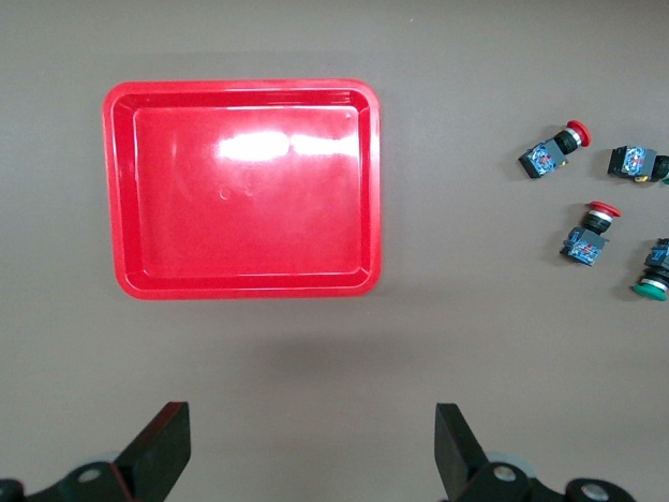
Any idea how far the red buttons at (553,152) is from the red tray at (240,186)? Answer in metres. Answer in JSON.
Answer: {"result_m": 0.392}
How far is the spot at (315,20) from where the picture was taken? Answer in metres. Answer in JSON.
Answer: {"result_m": 0.508}
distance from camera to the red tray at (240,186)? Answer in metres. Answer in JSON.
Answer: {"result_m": 0.530}
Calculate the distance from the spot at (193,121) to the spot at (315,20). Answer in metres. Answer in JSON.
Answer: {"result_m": 0.195}
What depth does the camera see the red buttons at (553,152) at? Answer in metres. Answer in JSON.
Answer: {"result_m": 0.506}
